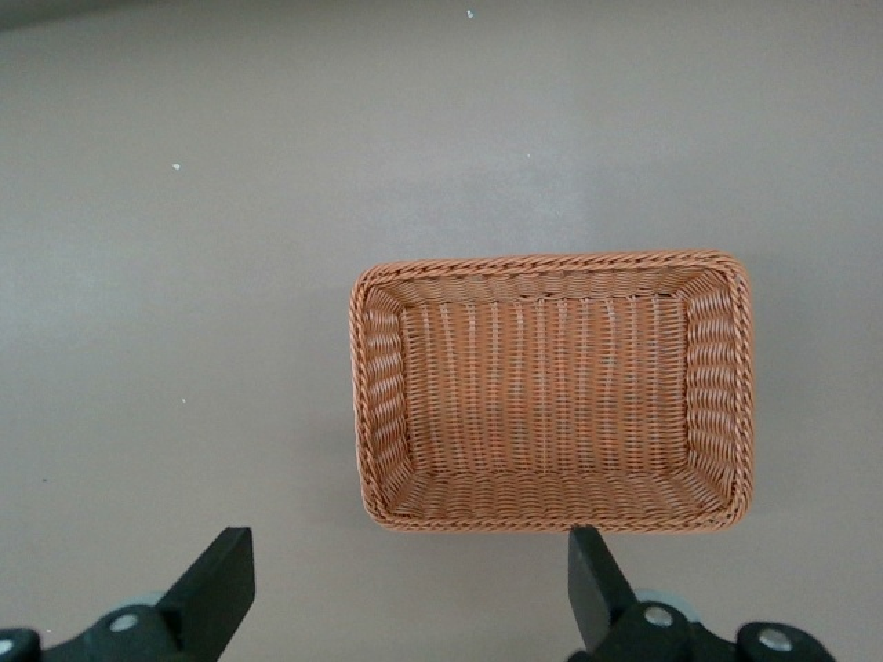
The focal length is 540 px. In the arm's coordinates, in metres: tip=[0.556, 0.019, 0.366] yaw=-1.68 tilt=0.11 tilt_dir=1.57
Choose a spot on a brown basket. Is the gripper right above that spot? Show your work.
Brown basket: pixel (541, 392)
Where the gripper would land: (477, 363)
Error right in the picture ≈ 0.061 m
Error up in the picture ≈ -0.028 m
Picture right, in the arm's axes = (cos(yaw), sin(yaw)) = (cos(-1.68), sin(-1.68)) = (-0.109, -0.994)
Picture up, in the arm's axes = (-sin(yaw), cos(yaw)) = (0.994, -0.109)
Move = error right * picture right + error up * picture up = 0.061 * (-0.109, -0.994) + (-0.028) * (0.994, -0.109) = (-0.034, -0.058) m
New position = tip + move = (0.556, 0.019) + (-0.034, -0.058) = (0.522, -0.039) m
Distance to move = sqrt((-0.034)^2 + (-0.058)^2) = 0.067 m
Lined up (within 0.02 m)? 0.067 >= 0.02, so no
